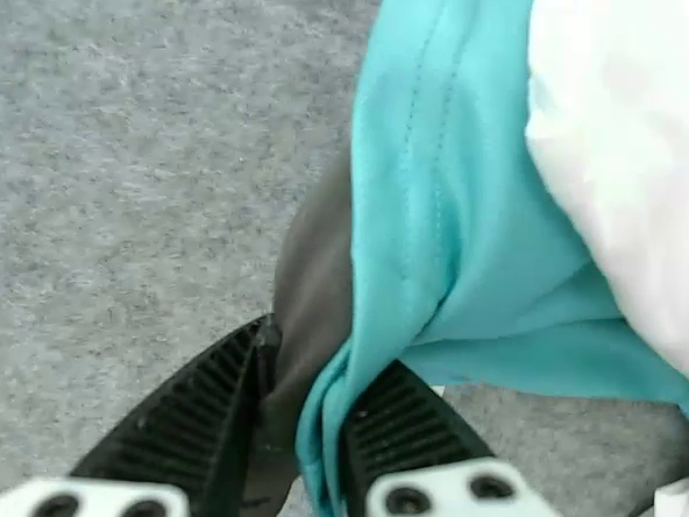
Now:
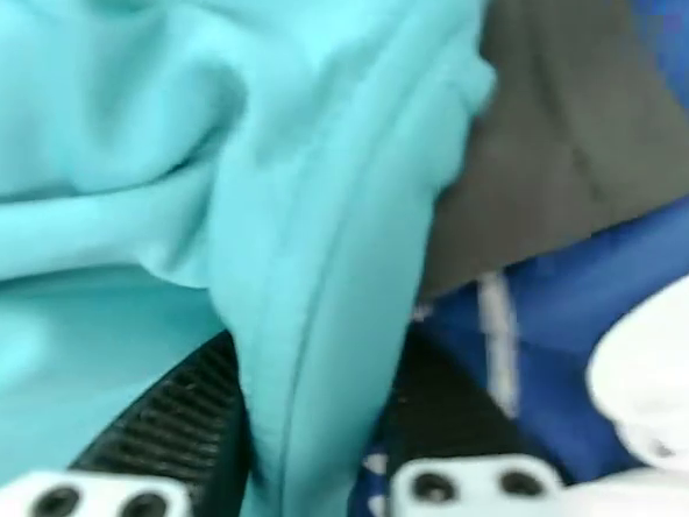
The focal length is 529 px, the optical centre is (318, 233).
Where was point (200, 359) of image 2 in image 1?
on the gripper
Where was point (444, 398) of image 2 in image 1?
on the gripper
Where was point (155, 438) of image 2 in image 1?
on the gripper
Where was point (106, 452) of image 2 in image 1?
on the gripper
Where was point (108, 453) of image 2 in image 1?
on the gripper
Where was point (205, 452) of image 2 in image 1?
on the gripper
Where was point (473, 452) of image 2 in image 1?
on the gripper
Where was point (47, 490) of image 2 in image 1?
on the gripper
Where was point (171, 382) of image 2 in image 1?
on the gripper
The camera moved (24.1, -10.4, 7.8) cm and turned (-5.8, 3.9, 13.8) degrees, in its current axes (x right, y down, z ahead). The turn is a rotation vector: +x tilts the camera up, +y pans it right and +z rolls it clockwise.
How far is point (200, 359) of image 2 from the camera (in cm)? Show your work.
Match in image 1: it moves with the camera, so can't triangulate
Estimated depth ≈ 10.6 cm
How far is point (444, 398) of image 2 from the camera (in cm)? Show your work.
Match in image 1: it moves with the camera, so can't triangulate
Estimated depth ≈ 9.5 cm
